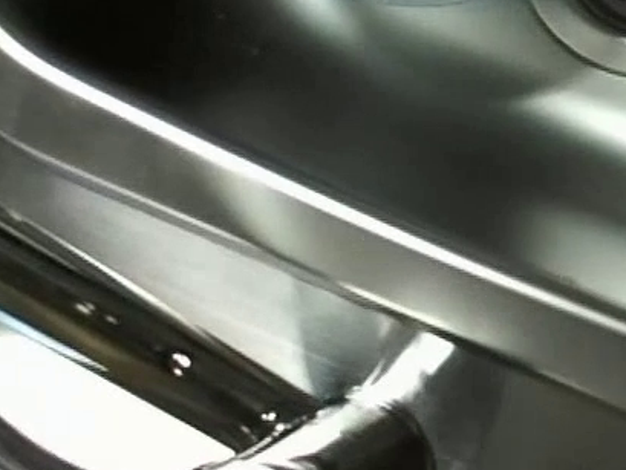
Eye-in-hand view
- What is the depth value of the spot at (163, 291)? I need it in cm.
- approx. 36.9 centimeters
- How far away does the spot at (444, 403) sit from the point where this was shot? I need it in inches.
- approx. 13.2 inches
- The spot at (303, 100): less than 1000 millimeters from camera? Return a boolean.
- true
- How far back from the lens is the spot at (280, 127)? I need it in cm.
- approx. 46.9 centimeters
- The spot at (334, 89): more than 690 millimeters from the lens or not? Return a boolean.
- false
